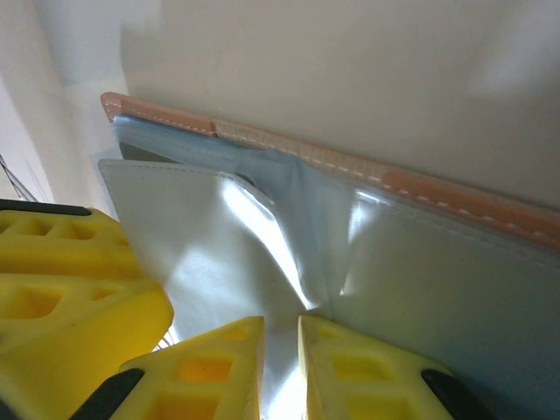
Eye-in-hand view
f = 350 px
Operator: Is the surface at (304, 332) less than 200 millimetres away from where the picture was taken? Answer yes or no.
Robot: Yes.
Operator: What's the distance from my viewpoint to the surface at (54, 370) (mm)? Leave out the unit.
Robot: 71
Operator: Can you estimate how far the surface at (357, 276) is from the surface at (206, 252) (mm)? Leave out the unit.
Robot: 40
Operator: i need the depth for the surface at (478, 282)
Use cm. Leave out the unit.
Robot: 5.2
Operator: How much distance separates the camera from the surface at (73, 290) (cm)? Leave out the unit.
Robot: 8.4
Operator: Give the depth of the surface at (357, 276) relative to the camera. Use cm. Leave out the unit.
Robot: 7.0
